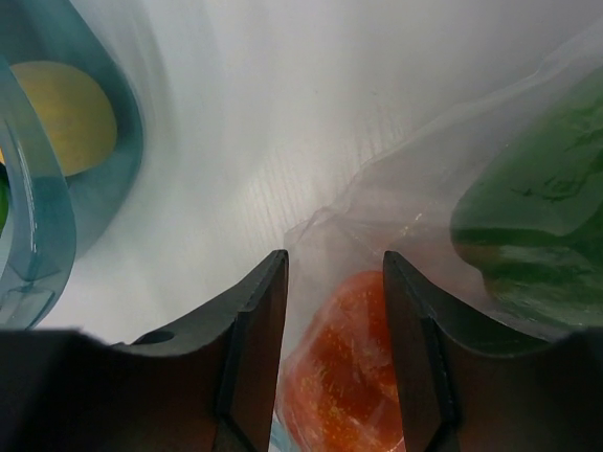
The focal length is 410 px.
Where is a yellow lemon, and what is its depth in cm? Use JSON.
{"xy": [73, 107], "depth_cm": 20.5}
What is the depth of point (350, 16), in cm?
16.9
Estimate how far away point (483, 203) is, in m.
0.146
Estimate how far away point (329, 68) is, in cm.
18.0
